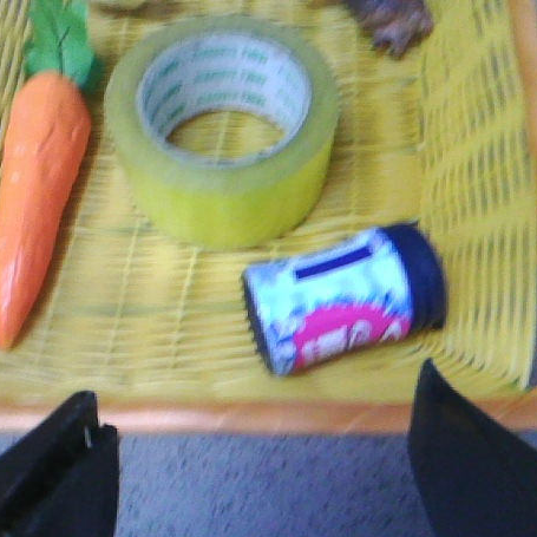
Please give the horizontal and the vertical move that line up the jaws with the toy carrot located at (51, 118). No need to be exact. Spell it out. Answer: ten centimetres left; four centimetres up
move needed by the fingertips to reach the yellow basket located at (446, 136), gripper frame
No need to be exact. Spell it out. Answer: ten centimetres right; three centimetres up; twenty-one centimetres forward
To point directly at the tape located at (200, 65), which way does the arm need to shift in the wrist camera view, upward or downward? Answer: up
Is the tape located at (200, 65) sitting left or right of the fingertips? Answer: left
Ignoring left-right and up-down, how far ahead of the fingers along the tool axis is the toy carrot? No need to be exact. Spell it out. Answer: twenty-one centimetres
